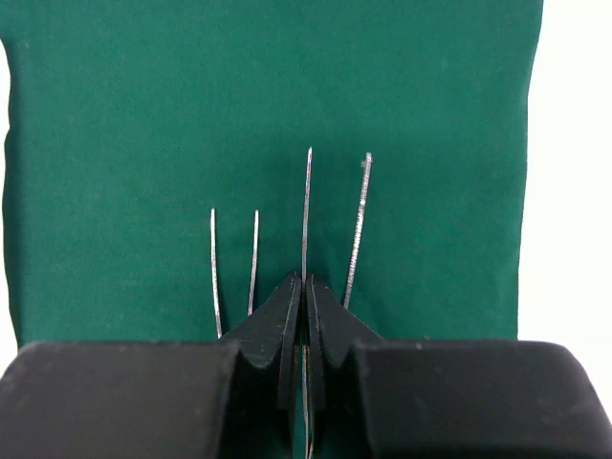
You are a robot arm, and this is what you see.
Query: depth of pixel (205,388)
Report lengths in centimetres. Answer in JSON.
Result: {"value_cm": 3.4}
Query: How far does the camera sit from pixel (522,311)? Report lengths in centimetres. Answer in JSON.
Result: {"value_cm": 17.3}
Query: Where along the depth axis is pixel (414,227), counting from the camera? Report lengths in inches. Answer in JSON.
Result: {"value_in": 6.2}
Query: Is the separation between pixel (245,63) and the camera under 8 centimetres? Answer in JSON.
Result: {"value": false}
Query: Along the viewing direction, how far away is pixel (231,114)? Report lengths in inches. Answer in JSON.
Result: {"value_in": 5.5}
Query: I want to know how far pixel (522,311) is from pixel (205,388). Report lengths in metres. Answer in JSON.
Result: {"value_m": 0.179}
